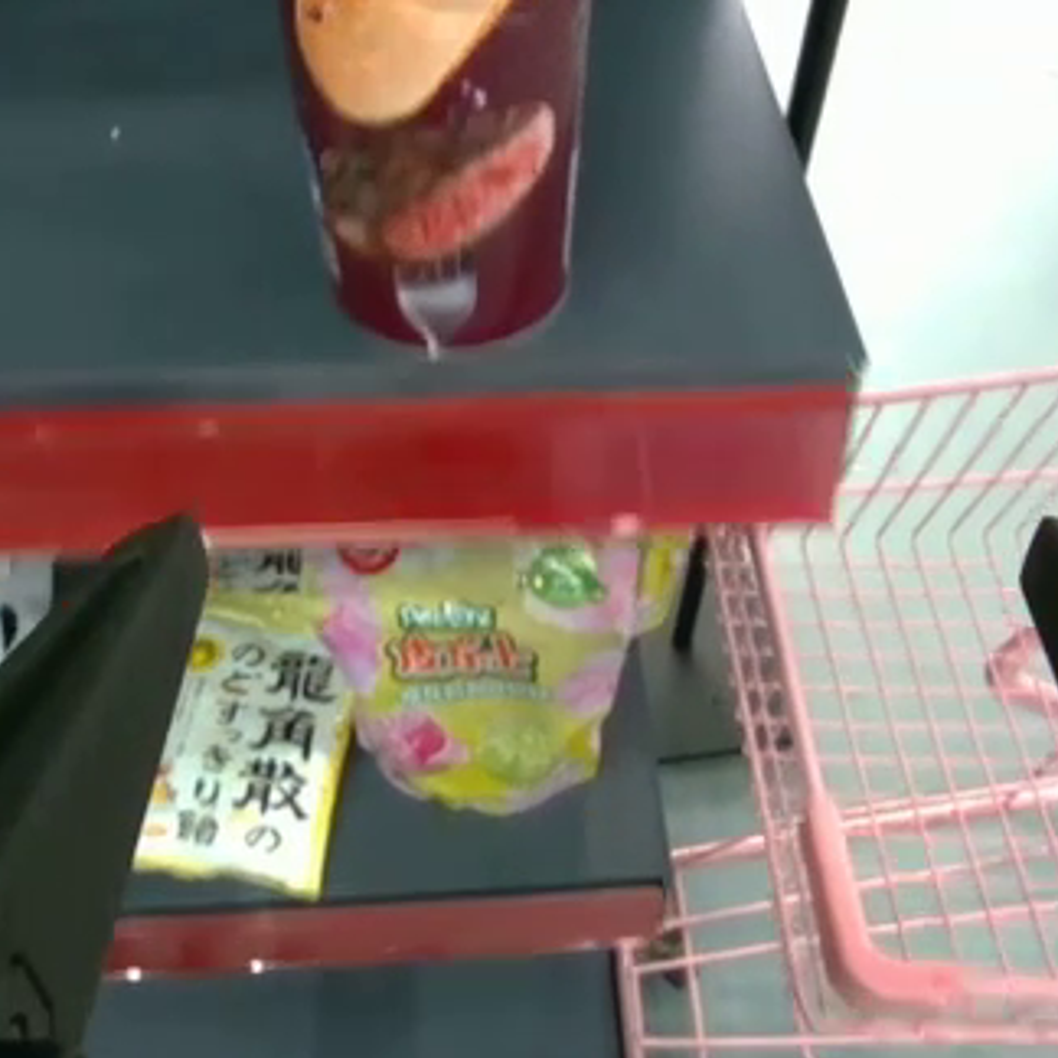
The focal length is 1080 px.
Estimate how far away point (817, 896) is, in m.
0.427
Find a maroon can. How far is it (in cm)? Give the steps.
Location: (432, 164)
Edges: (318, 177), (576, 177)
Size in the image = 576 - 318 = 258 px
Physical size ≈ 5.9 cm
Depth = focal length × physical size / size in the image = 1080 × 5.9 / 258 = 24.7 cm
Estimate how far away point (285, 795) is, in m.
0.639
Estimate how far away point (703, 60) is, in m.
0.362
